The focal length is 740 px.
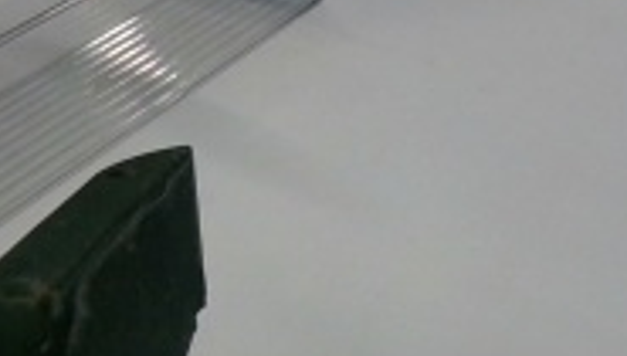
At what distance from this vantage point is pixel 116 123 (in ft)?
1.226

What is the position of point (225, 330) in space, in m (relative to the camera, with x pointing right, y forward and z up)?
(-0.030, 0.270, -0.054)

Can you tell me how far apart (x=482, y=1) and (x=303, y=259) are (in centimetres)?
19.2

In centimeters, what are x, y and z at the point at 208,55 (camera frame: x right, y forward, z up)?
(-5.5, 40.3, 6.6)

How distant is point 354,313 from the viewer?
263 millimetres

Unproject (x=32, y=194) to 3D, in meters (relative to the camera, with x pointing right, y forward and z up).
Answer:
(-0.122, 0.346, -0.007)

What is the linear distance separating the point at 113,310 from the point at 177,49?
1.150 feet

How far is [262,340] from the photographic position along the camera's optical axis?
0.263m

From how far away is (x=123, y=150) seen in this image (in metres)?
0.359

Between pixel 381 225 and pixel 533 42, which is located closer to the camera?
pixel 381 225

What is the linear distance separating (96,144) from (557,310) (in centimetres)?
22.8

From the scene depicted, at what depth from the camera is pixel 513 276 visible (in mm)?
259

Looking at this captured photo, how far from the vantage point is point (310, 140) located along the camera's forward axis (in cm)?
33.7

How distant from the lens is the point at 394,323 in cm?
25.6

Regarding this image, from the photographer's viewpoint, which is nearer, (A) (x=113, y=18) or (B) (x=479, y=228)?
(B) (x=479, y=228)

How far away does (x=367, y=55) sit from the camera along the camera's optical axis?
37.6 cm

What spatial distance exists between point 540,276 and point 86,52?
290 mm

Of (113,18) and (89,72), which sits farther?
(113,18)

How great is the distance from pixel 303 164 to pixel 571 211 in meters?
0.116

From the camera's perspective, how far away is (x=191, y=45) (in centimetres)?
41.3

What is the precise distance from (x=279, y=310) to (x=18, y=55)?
25.7 centimetres

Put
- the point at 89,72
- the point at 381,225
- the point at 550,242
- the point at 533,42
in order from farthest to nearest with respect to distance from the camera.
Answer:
the point at 89,72, the point at 533,42, the point at 381,225, the point at 550,242

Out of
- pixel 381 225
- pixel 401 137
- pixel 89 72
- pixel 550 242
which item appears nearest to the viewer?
pixel 550 242
